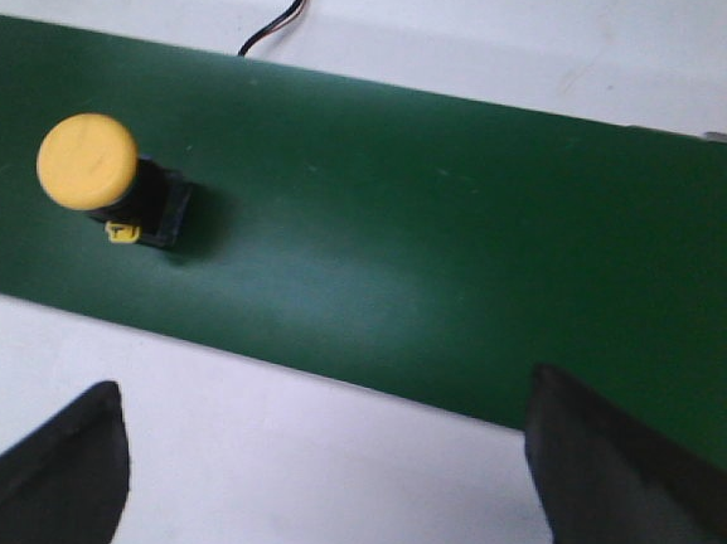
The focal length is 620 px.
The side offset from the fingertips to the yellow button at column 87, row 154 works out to 8.9 cm left.
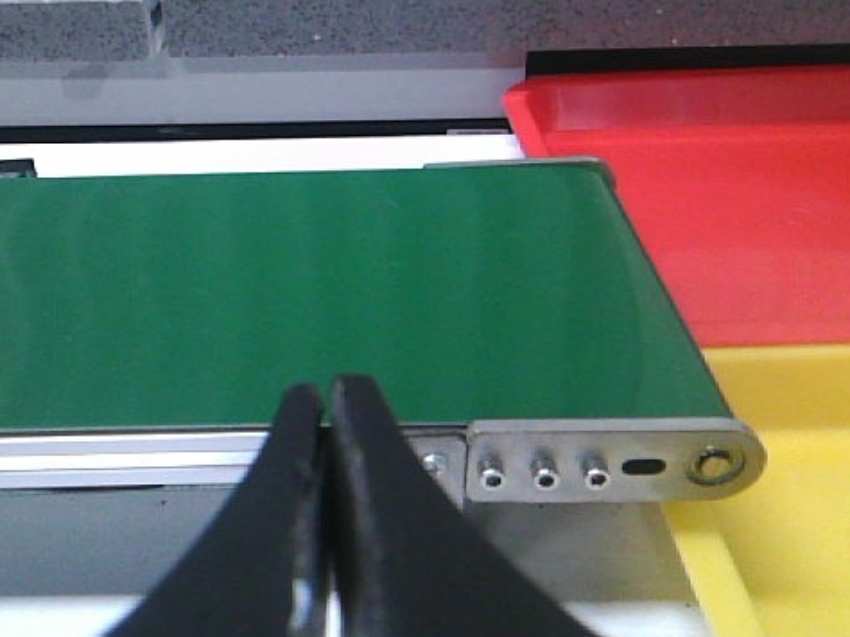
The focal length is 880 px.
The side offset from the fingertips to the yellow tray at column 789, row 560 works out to 14.6 cm right.
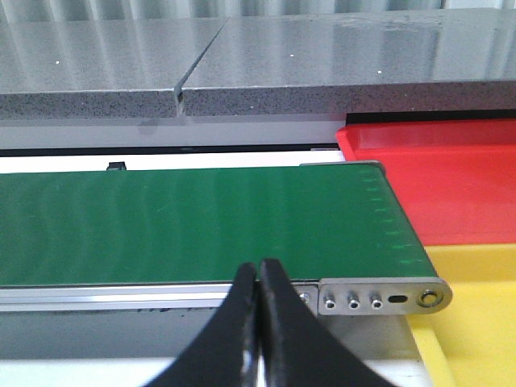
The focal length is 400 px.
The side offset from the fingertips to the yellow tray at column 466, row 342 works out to 14.7 cm right.
